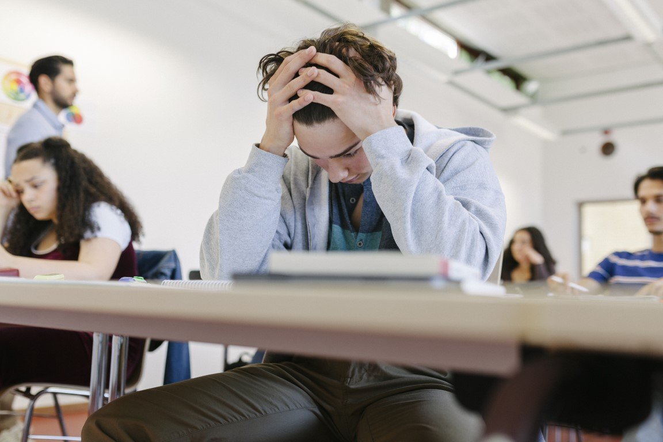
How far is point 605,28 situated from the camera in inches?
237

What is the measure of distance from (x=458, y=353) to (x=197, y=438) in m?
0.52

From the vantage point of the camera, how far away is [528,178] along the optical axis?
7949mm

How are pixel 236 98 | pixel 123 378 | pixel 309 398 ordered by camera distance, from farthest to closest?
pixel 236 98 → pixel 123 378 → pixel 309 398

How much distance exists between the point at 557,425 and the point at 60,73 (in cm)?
359

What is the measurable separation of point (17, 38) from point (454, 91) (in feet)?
14.8

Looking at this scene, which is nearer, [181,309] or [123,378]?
[181,309]

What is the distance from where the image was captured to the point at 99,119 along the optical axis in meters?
3.64

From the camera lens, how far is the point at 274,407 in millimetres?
843

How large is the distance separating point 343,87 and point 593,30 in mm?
5990

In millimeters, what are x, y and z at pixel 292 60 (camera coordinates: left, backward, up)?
(65, -1018, 270)

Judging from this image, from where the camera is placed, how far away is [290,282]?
0.43 meters

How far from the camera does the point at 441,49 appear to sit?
6109mm

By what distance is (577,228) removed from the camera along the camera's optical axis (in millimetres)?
7965

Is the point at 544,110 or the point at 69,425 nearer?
the point at 69,425

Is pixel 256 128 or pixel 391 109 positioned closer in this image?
pixel 391 109

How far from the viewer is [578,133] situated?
808 cm

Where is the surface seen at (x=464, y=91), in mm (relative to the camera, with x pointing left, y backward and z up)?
(-1435, -6531, 1404)

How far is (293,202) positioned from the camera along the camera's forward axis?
1227 millimetres

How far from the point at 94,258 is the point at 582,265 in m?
7.29

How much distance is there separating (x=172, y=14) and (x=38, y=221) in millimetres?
2342

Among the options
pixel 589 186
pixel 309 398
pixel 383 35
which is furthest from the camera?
pixel 589 186

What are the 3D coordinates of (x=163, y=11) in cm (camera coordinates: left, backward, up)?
(112, -403, 140)
